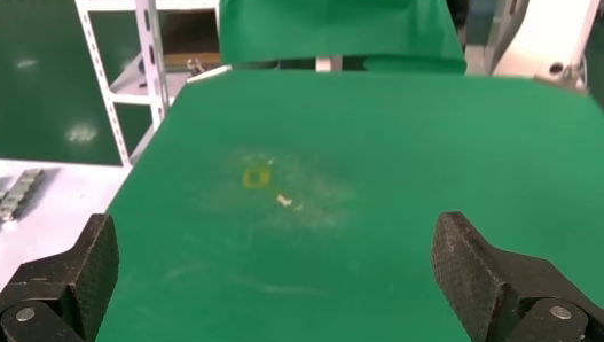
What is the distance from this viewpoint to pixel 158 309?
17.86 inches

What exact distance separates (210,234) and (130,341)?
146mm

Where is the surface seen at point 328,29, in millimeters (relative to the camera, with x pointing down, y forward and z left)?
(-391, 1423, -67)

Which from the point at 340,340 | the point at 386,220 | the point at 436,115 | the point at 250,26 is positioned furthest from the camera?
the point at 250,26

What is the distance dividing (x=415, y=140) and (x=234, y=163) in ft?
0.793

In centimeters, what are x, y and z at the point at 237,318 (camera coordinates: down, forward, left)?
(13.6, 44.9, 6.0)

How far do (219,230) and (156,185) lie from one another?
0.112 metres

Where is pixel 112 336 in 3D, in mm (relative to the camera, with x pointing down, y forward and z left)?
(150, 427, 171)

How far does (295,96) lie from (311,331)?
414 mm

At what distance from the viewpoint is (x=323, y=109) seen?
0.743 metres

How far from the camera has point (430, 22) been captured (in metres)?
1.471

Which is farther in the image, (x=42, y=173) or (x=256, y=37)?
(x=256, y=37)

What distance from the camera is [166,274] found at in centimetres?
48.6

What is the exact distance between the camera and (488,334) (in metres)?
0.128

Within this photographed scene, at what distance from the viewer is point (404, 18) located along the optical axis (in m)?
1.464

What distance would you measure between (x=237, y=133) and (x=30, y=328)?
0.599 meters

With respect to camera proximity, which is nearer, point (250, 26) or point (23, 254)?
point (23, 254)

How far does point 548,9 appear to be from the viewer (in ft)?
6.729

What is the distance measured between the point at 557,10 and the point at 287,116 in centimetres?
172.8

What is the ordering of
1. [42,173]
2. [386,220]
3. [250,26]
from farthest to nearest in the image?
[250,26]
[42,173]
[386,220]

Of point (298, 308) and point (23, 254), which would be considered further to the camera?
point (23, 254)

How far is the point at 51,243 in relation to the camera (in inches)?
30.26

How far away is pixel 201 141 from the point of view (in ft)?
2.183
